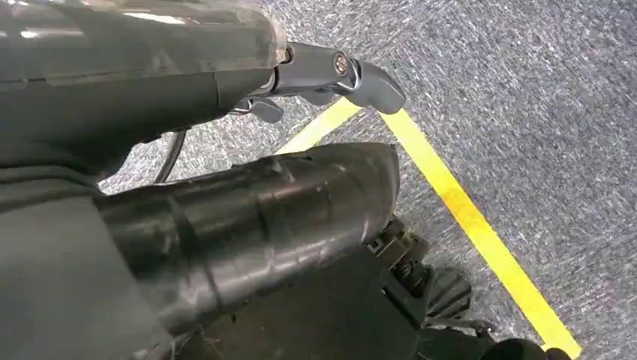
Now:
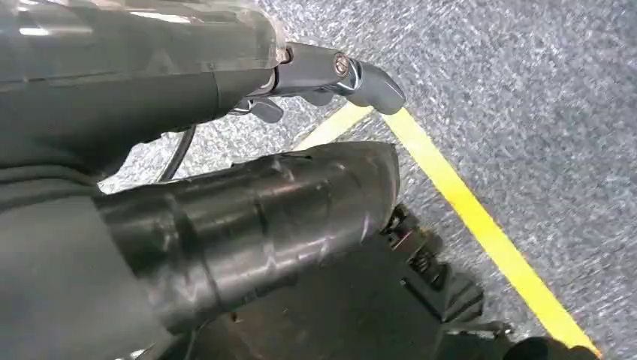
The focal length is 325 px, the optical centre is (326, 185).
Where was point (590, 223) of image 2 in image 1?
[577, 222]
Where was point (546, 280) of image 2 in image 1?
[532, 276]
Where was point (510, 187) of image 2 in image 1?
[501, 184]
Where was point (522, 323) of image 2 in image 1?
[507, 317]
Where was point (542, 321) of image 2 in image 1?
[527, 315]
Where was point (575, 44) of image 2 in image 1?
[572, 43]
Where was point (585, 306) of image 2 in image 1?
[569, 302]
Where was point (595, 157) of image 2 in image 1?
[586, 157]
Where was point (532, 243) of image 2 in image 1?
[521, 240]
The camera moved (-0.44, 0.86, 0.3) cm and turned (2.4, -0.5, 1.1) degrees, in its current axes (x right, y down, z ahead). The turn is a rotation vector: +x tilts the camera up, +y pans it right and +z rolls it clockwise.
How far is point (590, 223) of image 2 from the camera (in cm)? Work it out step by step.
Match in image 1: (577, 222)
Lens distortion: small
Without the rotation = (577, 222) rotated by (-2.4, 0.5, -1.1) degrees = (584, 231)
Disparity in y = 231 - 223 = 8 px, too small to triangulate
Depth by eye ≈ 34.8 cm
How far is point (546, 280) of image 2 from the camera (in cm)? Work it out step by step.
Match in image 1: (532, 276)
Lens distortion: small
Without the rotation = (532, 276) rotated by (-2.4, 0.5, -1.1) degrees = (540, 287)
Disparity in y = 287 - 280 = 7 px, too small to triangulate
Depth by eye ≈ 35.5 cm
